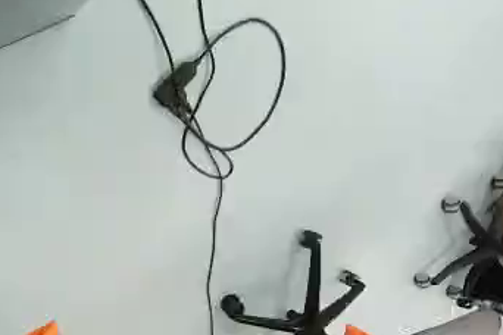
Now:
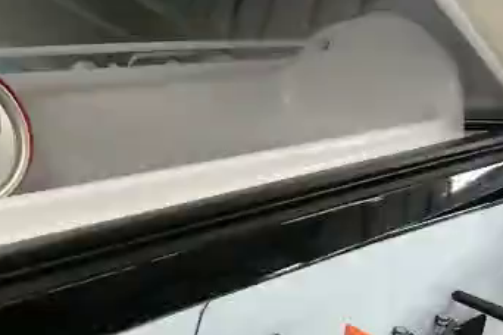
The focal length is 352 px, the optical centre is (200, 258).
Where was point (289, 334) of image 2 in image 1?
[317, 227]
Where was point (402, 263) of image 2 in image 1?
[442, 121]
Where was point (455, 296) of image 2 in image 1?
out of view
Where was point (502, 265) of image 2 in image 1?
out of view
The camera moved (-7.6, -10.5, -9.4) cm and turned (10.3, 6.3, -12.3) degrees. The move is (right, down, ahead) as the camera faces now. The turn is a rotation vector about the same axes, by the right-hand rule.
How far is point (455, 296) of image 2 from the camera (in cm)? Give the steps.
Match in image 1: out of view, so can't triangulate
Estimated depth ≈ 199.1 cm
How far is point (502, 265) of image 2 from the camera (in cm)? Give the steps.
Match in image 1: out of view, so can't triangulate
Estimated depth ≈ 221.7 cm
